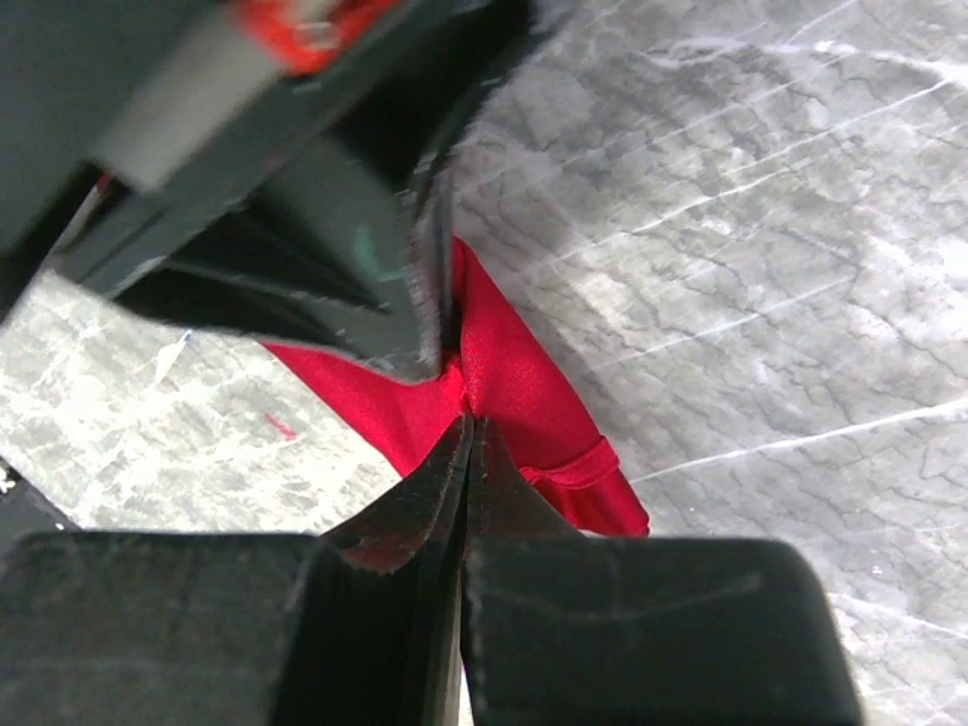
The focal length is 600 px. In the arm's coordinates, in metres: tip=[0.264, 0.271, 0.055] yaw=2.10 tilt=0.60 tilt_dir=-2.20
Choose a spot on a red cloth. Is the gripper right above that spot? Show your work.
Red cloth: at (502, 378)
Going straight down, the gripper lands at: (515, 375)
Gap right in the image ≈ 0.004 m
Gap up in the image ≈ 0.011 m
Image right, in the arm's axes = (cos(yaw), sin(yaw)) = (cos(2.10), sin(2.10)) = (-0.505, 0.863)
Image up, in the arm's axes = (-sin(yaw), cos(yaw)) = (-0.863, -0.505)
Move = gap right × image right + gap up × image up = 0.004 × (-0.505, 0.863) + 0.011 × (-0.863, -0.505) = (-0.012, -0.002) m
New position = tip + move = (0.264, 0.271) + (-0.012, -0.002) = (0.252, 0.269) m
Distance to move = √((-0.012)² + (-0.002)²) = 0.012 m
Lined up (within 0.02 m)? 0.012 < 0.02, so yes
